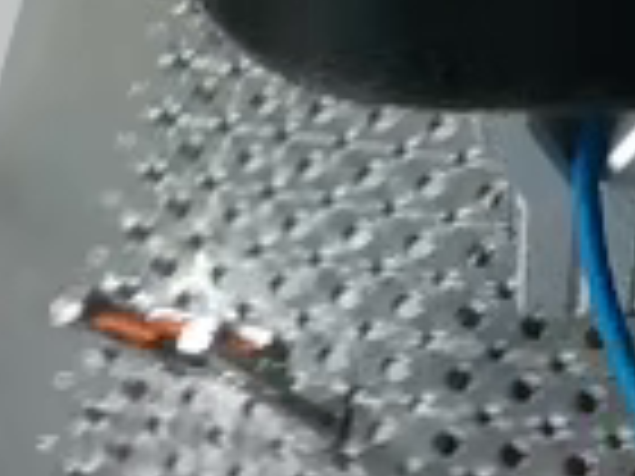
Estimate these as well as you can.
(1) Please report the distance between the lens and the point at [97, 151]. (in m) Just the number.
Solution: 0.462
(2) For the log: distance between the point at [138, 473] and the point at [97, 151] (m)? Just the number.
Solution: 0.106
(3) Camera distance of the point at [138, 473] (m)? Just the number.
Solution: 0.431
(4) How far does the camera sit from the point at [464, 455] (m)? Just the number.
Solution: 0.411
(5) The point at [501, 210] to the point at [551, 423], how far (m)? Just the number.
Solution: 0.068
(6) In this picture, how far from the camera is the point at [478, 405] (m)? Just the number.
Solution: 0.413
